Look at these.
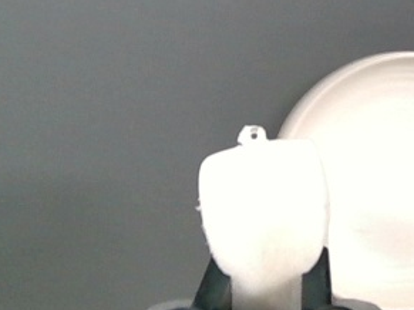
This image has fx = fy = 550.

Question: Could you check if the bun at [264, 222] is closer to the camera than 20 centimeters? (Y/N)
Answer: Y

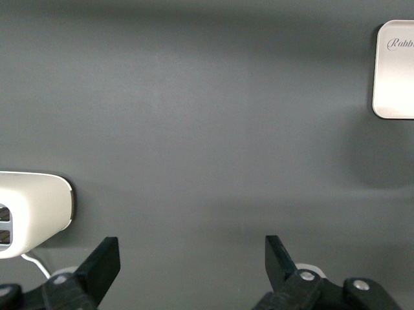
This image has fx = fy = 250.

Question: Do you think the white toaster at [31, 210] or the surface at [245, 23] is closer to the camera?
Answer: the white toaster at [31, 210]

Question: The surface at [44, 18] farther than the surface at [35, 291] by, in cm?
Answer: ~45.0 centimeters

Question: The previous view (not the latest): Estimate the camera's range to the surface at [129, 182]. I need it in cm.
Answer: ~43.7 centimeters

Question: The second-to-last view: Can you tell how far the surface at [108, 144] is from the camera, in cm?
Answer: ~43.2 centimeters

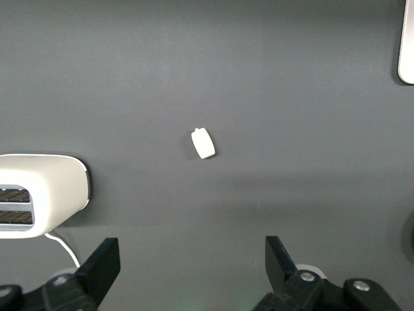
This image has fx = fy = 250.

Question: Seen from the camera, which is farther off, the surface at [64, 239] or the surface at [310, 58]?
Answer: the surface at [64, 239]

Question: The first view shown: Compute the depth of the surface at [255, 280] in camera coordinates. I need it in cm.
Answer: ~14.1 centimeters

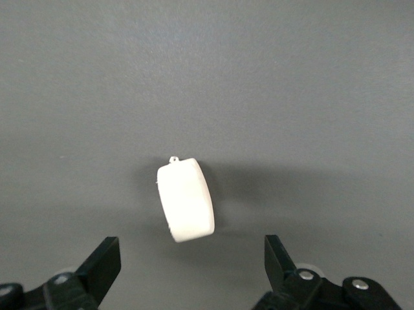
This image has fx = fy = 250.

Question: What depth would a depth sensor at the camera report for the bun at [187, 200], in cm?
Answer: ~18.5 centimeters

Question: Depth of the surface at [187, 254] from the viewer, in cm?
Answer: ~23.7 centimeters

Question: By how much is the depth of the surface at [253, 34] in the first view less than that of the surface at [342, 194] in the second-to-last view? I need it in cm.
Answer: 19.6 centimeters

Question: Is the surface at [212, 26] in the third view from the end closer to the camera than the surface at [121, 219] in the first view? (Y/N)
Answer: N

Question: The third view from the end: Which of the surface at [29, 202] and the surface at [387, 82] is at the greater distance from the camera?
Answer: the surface at [387, 82]

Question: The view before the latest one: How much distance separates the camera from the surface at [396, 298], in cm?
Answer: ~64.5 centimeters

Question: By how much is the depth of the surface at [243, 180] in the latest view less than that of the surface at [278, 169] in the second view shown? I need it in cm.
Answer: 37.2 centimeters

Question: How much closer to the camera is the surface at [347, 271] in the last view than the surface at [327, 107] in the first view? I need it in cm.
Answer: 15.3 centimeters

